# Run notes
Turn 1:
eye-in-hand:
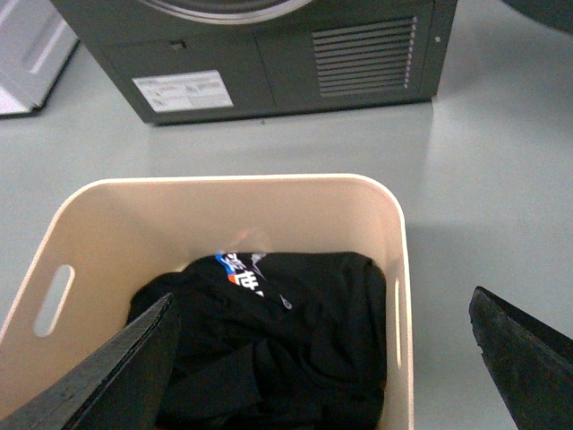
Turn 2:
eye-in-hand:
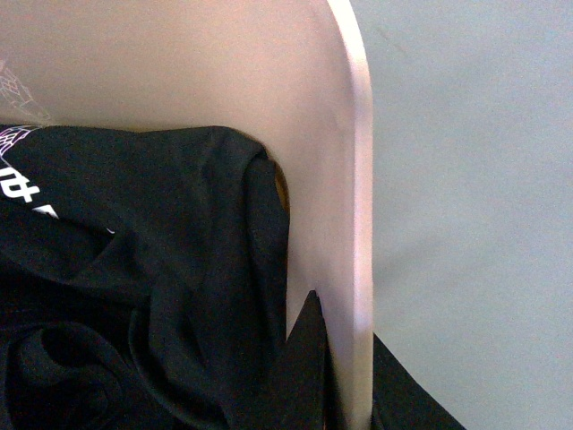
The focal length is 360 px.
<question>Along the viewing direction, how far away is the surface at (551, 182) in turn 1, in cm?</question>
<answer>52.5 cm</answer>
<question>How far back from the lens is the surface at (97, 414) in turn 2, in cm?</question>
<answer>20.7 cm</answer>
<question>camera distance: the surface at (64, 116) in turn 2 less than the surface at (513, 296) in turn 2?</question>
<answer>yes</answer>
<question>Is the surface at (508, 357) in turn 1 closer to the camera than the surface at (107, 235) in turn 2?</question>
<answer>yes</answer>
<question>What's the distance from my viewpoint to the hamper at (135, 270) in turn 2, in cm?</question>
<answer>20.1 cm</answer>
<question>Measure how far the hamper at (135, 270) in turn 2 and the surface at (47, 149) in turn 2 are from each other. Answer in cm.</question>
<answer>8.1 cm</answer>
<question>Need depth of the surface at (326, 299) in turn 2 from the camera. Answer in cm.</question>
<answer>8.7 cm</answer>
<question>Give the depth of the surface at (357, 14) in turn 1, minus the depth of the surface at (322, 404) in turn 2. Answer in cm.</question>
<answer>43.8 cm</answer>
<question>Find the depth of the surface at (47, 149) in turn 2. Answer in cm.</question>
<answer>19.4 cm</answer>
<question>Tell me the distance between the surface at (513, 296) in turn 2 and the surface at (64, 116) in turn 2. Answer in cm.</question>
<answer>37.0 cm</answer>
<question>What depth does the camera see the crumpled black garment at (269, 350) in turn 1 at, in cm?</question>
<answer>41.5 cm</answer>
